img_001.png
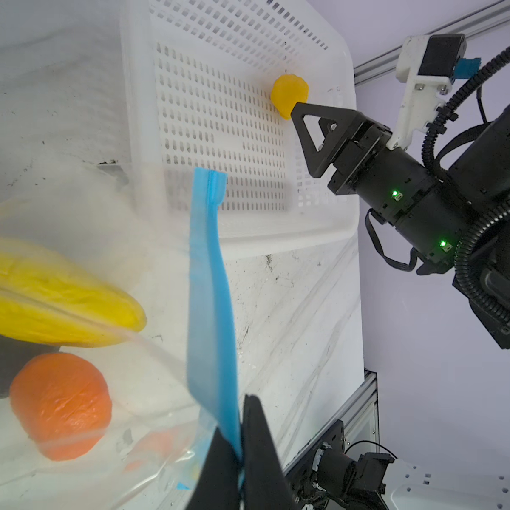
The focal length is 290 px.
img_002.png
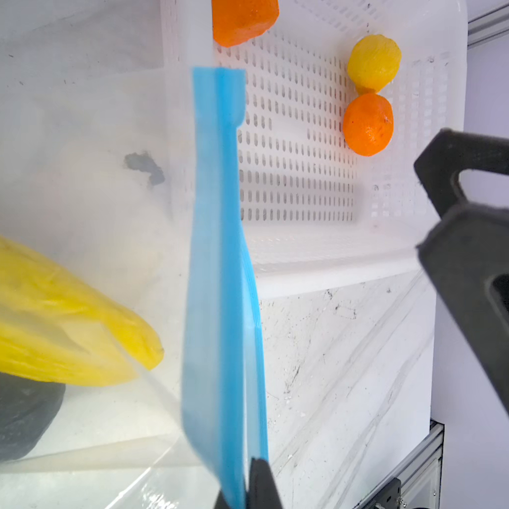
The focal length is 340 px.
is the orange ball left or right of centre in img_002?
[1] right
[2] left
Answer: [1]
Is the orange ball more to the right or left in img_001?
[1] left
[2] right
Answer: [1]
